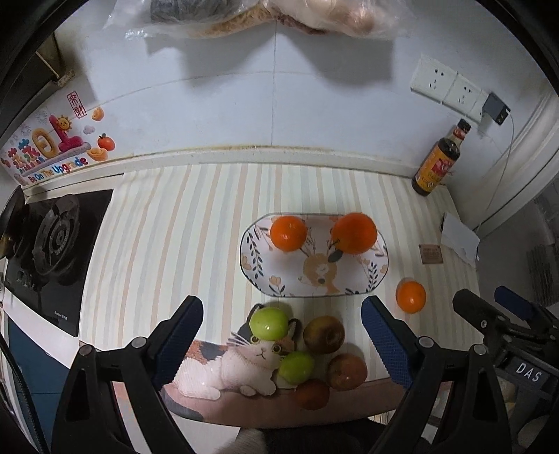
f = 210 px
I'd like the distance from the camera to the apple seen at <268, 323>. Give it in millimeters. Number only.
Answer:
296
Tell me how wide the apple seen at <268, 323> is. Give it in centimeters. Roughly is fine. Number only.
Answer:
6
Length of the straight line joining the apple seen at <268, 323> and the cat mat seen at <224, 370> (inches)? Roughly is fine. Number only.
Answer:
5
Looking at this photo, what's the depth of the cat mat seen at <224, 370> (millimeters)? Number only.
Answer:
301
